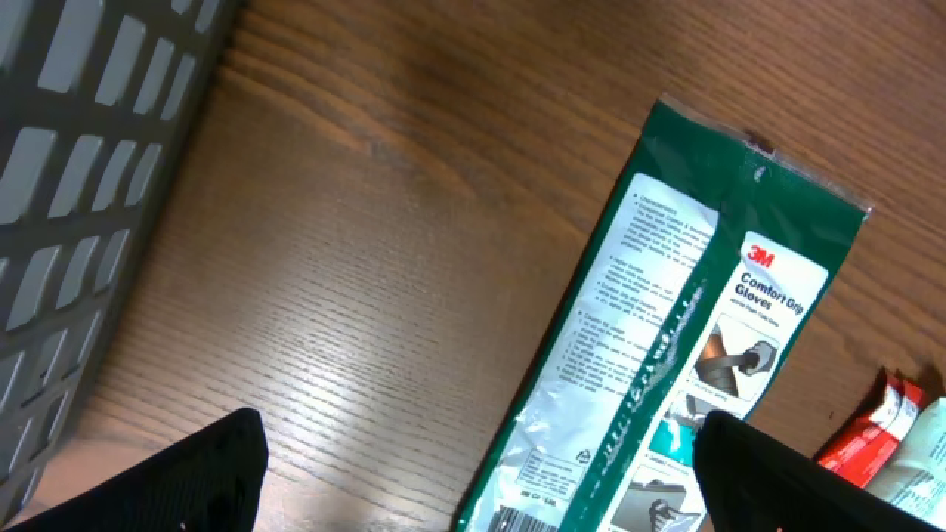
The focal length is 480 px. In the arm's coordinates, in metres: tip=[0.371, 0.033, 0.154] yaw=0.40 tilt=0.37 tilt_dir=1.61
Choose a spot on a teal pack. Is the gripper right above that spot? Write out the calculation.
Teal pack: pixel (725, 235)
Spot straight below the gripper: (432, 297)
Error right in the image ≈ 0.155 m
Error up in the image ≈ 0.035 m
Image right, in the arm's axes = (cos(yaw), sin(yaw)) = (cos(0.40), sin(0.40)) = (0.921, 0.389)
Image up, in the arm's axes = (-sin(yaw), cos(yaw)) = (-0.389, 0.921)
Move = error right * image right + error up * image up = 0.155 * (0.921, 0.389) + 0.035 * (-0.389, 0.921) = (0.129, 0.093) m
Target = tip + move = (0.371, 0.033) + (0.129, 0.093) = (0.500, 0.126) m
Distance to move = sqrt(0.129^2 + 0.093^2) = 0.159 m
Lined up (within 0.02 m)? 0.159 >= 0.02, so no
